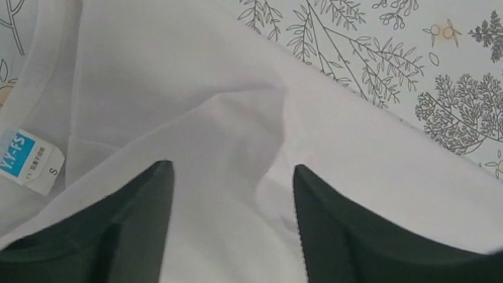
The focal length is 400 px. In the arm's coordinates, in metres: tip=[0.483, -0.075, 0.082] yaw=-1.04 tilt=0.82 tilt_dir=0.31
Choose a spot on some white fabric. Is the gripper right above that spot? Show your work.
White fabric: at (132, 83)
Spot straight below the gripper: (203, 149)
Offset right in the picture: about -0.035 m
Offset up in the picture: about 0.035 m
Picture right, in the arm's axes = (cos(yaw), sin(yaw)) = (cos(-1.04), sin(-1.04)) = (0.506, -0.862)
Picture up, in the arm's axes = (-sin(yaw), cos(yaw)) = (0.862, 0.506)
Move = offset right * picture right + offset up * picture up = -0.035 * (0.506, -0.862) + 0.035 * (0.862, 0.506) = (0.012, 0.048) m
New position = tip + move = (0.483, -0.075) + (0.012, 0.048) = (0.495, -0.027) m
Distance to move = sqrt(0.012^2 + 0.048^2) = 0.049 m
Lined up (within 0.02 m)? 0.049 >= 0.02, so no
